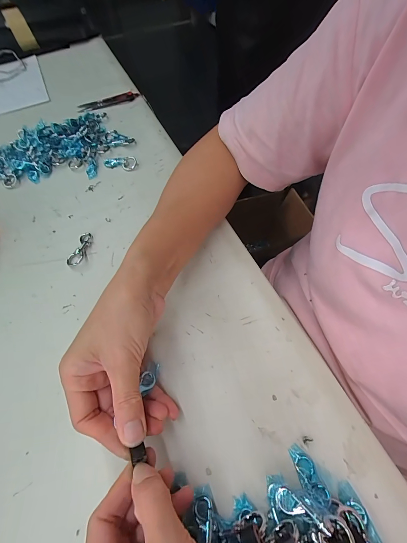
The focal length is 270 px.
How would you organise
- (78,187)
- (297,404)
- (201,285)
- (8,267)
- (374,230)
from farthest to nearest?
(78,187), (8,267), (201,285), (297,404), (374,230)

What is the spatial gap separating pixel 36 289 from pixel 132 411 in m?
0.201

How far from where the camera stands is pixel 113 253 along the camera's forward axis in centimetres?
33.1

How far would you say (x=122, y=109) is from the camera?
0.494 meters

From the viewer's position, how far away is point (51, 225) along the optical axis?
1.190ft

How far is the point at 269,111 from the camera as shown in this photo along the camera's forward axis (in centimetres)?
25.8

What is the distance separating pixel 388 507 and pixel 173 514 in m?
0.163

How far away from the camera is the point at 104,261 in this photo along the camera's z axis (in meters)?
0.327

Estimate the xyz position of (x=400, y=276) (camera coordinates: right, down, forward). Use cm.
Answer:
(14.5, 0.3, 19.9)

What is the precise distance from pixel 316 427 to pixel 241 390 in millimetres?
67

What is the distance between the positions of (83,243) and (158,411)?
0.222 metres

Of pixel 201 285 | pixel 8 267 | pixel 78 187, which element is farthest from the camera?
pixel 78 187

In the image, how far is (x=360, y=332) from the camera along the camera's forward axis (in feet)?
0.812

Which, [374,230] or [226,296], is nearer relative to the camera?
[374,230]

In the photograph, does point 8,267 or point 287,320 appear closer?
point 287,320

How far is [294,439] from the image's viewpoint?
222 mm

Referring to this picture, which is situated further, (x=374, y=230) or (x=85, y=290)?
(x=85, y=290)

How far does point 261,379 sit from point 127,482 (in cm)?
13.1

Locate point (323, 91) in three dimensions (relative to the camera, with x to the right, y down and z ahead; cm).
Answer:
(9.7, -14.6, 21.9)

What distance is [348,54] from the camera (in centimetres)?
20.0

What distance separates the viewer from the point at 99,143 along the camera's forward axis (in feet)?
1.428

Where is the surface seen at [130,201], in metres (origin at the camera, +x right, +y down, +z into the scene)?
(-0.101, -0.096, 0.371)

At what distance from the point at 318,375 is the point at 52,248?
1.100 feet
